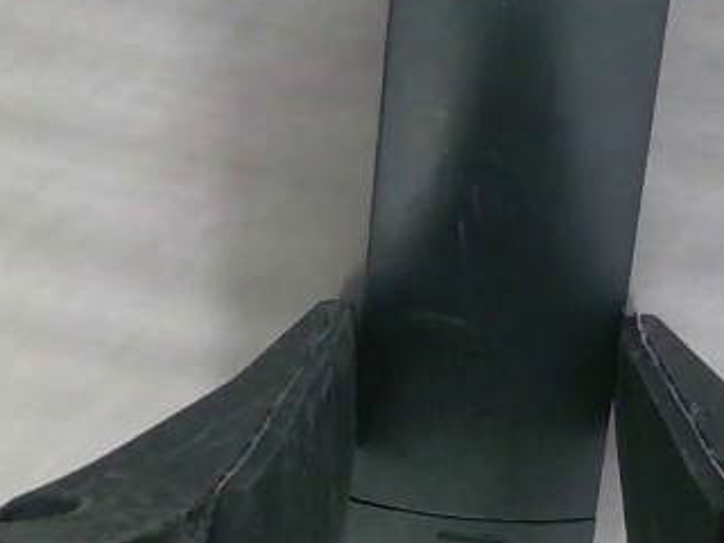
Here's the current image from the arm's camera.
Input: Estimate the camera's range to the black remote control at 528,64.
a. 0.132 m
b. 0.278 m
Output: a
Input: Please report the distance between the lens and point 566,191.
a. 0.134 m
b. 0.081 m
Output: a
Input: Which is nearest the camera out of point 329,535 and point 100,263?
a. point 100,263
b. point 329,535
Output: b
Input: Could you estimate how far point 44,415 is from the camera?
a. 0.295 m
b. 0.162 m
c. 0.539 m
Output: b
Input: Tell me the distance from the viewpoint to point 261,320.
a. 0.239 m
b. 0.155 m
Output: b
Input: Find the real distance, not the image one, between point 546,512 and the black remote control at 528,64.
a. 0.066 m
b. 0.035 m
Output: a
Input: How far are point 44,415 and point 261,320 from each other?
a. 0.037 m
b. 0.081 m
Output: a
